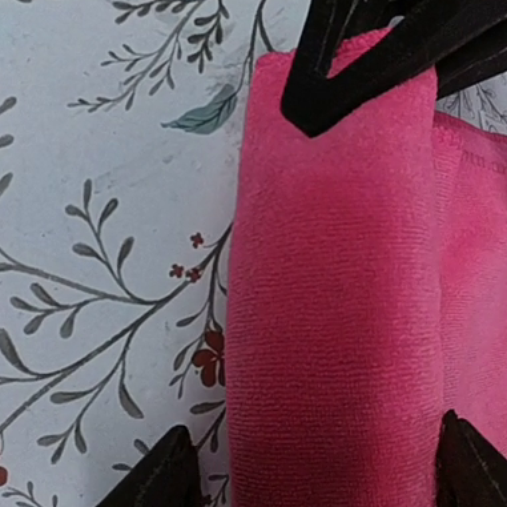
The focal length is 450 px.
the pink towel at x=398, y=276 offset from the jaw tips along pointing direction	2.0 centimetres
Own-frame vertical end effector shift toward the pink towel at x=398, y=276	up
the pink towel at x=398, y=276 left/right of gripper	right
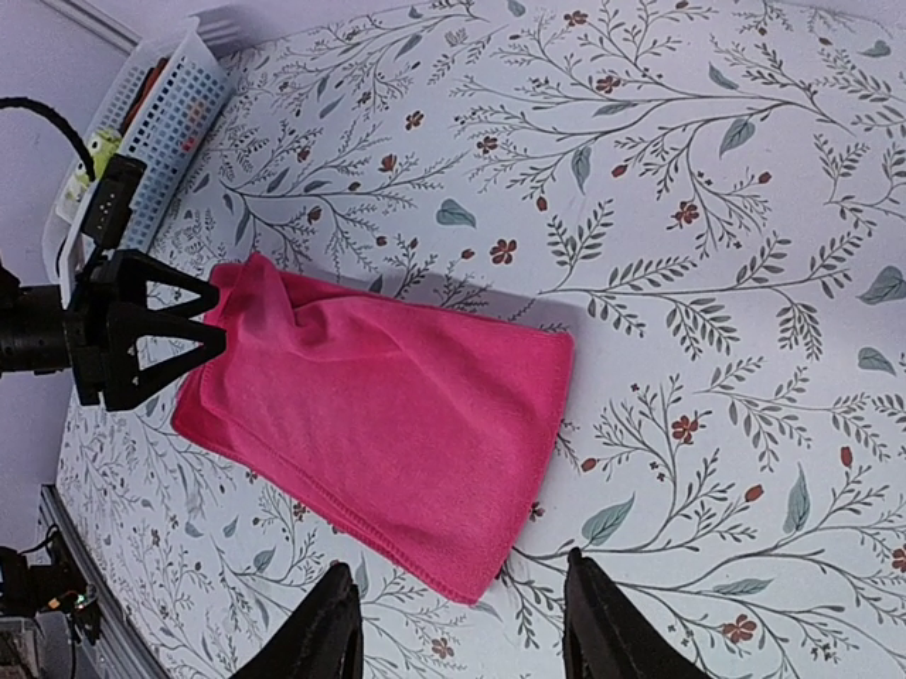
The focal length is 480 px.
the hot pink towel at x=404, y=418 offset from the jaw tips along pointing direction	16.1 centimetres
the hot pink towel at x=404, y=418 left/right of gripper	left
